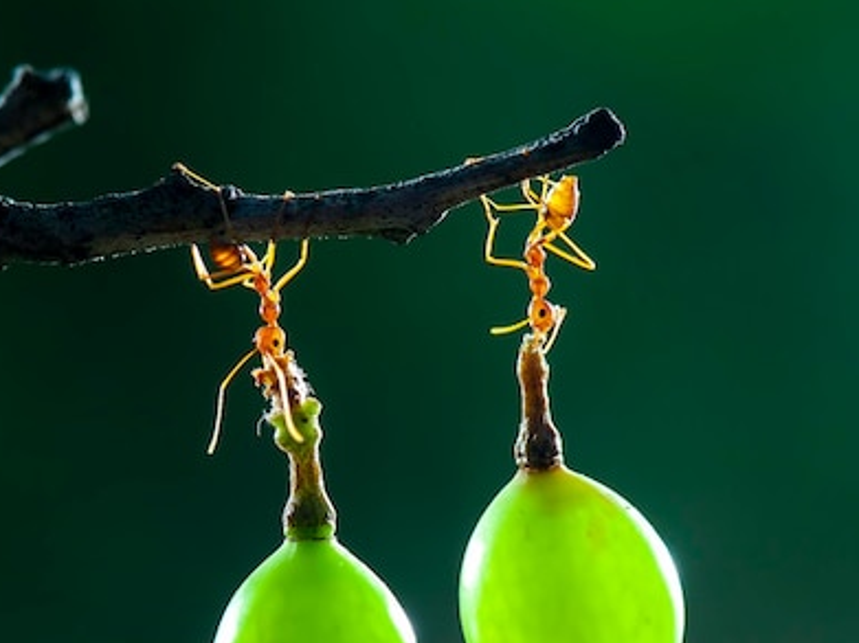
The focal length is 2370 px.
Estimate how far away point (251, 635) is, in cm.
11.5
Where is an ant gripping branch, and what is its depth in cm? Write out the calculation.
Pixel: (269, 312)
Opposite edges: (220, 187), (297, 442)
Apparent span = √((297 − 220)² + (442 − 187)²) = 266 px
Real span ≈ 1.4 cm
Distance = focal length × real span ÷ apparent span = 2370 × 1.4 ÷ 266 = 12.5 cm
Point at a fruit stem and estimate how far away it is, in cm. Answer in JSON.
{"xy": [302, 457], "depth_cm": 12.3}
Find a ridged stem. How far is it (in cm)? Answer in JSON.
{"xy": [537, 411], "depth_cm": 12.4}
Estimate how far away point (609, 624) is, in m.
0.116
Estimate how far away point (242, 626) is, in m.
0.116
